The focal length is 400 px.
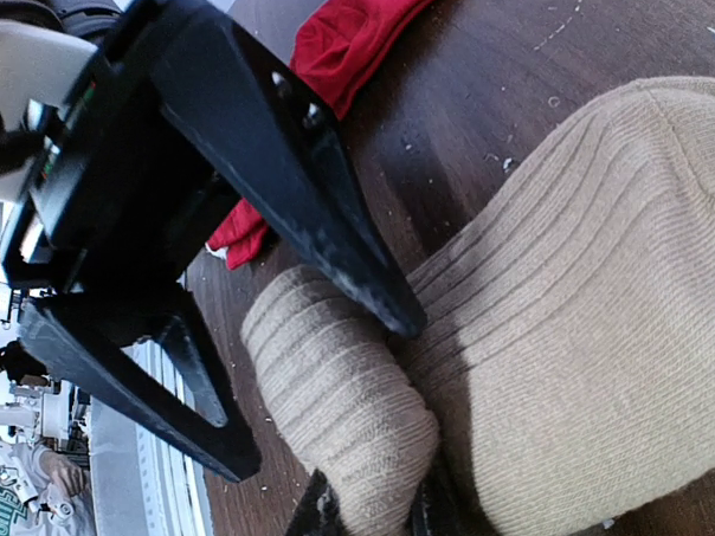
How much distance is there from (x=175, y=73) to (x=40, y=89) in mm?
38

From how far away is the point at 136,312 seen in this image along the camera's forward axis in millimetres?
117

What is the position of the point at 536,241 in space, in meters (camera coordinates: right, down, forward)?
(0.035, -0.005, 0.074)

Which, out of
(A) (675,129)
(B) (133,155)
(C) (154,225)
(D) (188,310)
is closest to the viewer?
(A) (675,129)

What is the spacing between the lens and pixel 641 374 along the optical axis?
53mm

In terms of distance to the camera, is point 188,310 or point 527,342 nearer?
point 527,342

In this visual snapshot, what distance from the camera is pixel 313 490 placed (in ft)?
0.251

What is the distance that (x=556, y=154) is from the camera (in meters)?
0.073

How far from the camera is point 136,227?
10.4 centimetres

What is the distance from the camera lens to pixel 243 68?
0.207ft

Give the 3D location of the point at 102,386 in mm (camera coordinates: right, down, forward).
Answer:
(-67, 31, 88)

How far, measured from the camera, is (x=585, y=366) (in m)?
0.061

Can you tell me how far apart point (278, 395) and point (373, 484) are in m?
0.027

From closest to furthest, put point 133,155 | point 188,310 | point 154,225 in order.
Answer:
1. point 133,155
2. point 154,225
3. point 188,310

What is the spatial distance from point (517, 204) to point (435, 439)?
0.165ft

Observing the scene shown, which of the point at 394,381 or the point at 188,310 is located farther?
the point at 188,310

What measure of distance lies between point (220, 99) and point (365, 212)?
0.041 m

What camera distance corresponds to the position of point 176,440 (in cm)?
9.1

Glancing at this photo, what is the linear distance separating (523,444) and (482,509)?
16mm

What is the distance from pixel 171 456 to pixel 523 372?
0.246 meters

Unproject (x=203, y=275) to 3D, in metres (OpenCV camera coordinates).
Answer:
(-0.096, 0.004, 0.240)

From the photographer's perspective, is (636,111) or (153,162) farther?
(153,162)

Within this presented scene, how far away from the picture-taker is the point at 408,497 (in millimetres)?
63
